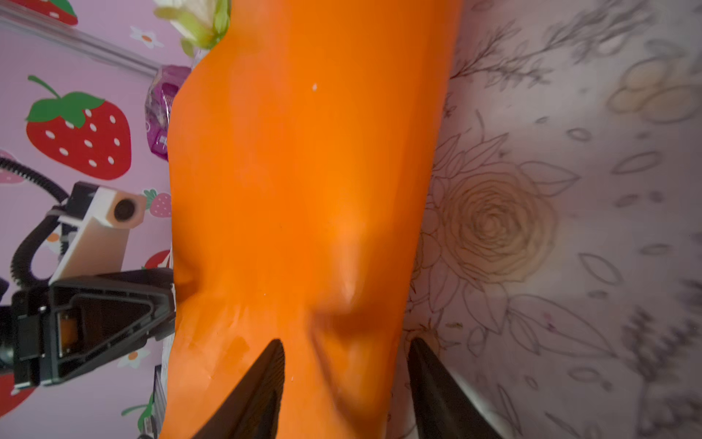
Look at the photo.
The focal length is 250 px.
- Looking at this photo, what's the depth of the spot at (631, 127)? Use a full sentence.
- The picture puts the spot at (631, 127) at a depth of 6.7 cm.
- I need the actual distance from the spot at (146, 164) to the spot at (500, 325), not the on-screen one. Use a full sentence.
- The spot at (500, 325) lies at a distance from the spot at (146, 164) of about 81.6 cm.
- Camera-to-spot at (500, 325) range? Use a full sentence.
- The distance between the lens and the spot at (500, 325) is 8.6 cm.
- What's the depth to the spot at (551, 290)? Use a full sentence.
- In camera coordinates, the spot at (551, 290) has a depth of 7.7 cm.
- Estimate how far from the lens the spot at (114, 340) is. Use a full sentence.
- From the lens, the spot at (114, 340) is about 18.0 cm away.
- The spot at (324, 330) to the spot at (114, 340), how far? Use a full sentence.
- In the real scene, the spot at (324, 330) and the spot at (114, 340) are separated by 17.8 cm, point to point.
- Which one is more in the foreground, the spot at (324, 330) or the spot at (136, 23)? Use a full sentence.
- Between the spot at (324, 330) and the spot at (136, 23), the one that comes first in depth is the spot at (324, 330).
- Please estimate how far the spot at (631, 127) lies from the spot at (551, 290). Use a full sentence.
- The segment joining the spot at (631, 127) and the spot at (551, 290) has a length of 4.7 cm.
